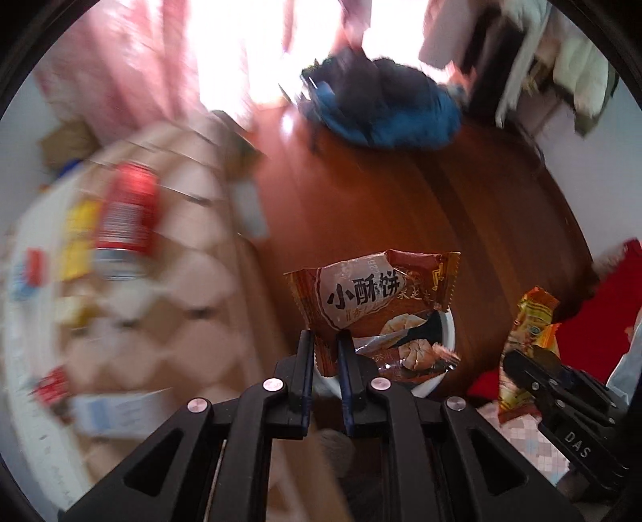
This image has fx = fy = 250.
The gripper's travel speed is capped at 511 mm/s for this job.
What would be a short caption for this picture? Gripper holding a snack wrapper over a bin
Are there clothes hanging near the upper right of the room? Yes, several clothes are hanging there.
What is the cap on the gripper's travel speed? The travel speed is capped at 511 mm/s.
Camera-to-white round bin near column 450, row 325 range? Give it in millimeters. Around 377 millimetres.
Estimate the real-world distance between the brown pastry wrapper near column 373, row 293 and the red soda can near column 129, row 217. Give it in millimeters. Around 209 millimetres.
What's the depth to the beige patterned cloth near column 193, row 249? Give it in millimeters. Around 208 millimetres.
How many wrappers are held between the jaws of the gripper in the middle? There is one wrapper held between the jaws.
